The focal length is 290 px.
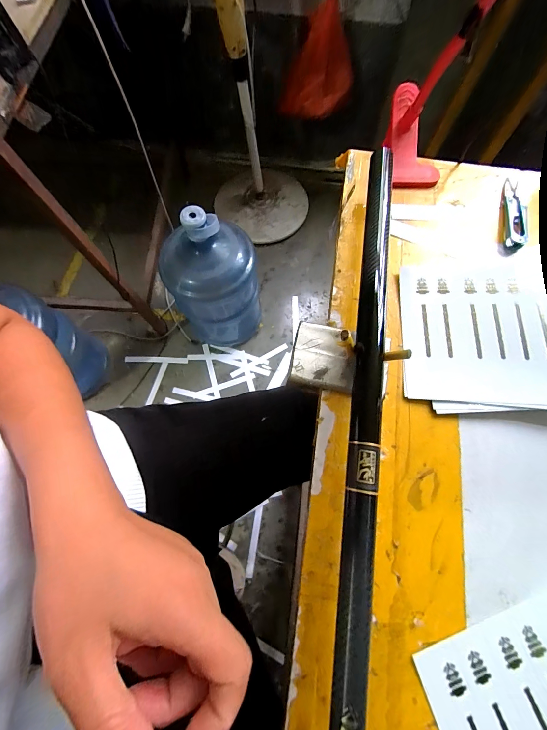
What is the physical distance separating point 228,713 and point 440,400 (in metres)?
0.231

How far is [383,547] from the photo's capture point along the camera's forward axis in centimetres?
20.6

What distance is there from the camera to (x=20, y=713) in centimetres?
21.8

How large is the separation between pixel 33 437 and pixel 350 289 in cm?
27.7

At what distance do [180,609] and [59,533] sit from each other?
76mm

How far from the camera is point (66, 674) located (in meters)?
0.119

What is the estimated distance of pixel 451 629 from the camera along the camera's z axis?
0.191 m

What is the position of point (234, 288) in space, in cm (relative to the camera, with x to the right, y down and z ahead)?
(-9.9, -19.7, 73.6)

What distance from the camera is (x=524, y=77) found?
2.753 ft

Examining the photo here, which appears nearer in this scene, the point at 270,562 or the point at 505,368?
the point at 505,368

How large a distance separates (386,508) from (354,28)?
51.65 inches

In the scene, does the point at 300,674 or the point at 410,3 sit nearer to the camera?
the point at 300,674

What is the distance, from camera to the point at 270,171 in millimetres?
1216

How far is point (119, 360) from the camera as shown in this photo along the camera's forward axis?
1.009 meters

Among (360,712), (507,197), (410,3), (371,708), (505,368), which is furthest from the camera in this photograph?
(410,3)

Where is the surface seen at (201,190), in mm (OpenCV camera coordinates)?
(-346, -839, 1380)

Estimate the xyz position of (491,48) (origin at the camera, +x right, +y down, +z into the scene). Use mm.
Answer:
(609, -883, 802)

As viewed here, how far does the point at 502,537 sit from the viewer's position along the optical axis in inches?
8.17

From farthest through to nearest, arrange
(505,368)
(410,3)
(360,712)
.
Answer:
1. (410,3)
2. (505,368)
3. (360,712)

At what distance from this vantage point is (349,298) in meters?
0.273

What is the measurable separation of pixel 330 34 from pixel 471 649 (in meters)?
1.348

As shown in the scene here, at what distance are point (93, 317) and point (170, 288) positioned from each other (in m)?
0.519

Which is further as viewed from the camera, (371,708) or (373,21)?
(373,21)
